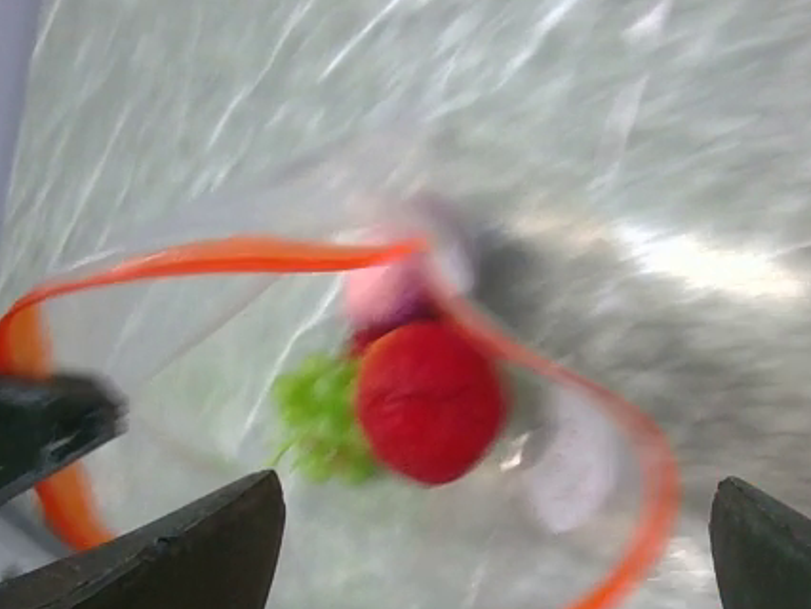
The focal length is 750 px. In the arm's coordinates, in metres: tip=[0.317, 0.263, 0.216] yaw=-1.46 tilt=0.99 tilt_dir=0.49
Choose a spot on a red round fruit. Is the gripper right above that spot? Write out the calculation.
Red round fruit: pixel (429, 396)
Going straight down, the gripper lands at: (739, 449)
Offset right in the image ~ -0.099 m
Offset up in the image ~ 0.021 m
Image right, in the arm's axes = (cos(yaw), sin(yaw)) = (cos(-1.46), sin(-1.46)) = (0.111, -0.994)
Image up, in the arm's axes = (-sin(yaw), cos(yaw)) = (0.994, 0.111)
Move = offset right * image right + offset up * image up = -0.099 * (0.111, -0.994) + 0.021 * (0.994, 0.111) = (0.010, 0.101) m
New position = tip + move = (0.317, 0.263) + (0.010, 0.101) = (0.327, 0.364) m
Length of the move = sqrt(0.010**2 + 0.101**2) = 0.101 m
Lined up (within 0.02 m)? 0.101 >= 0.02, so no
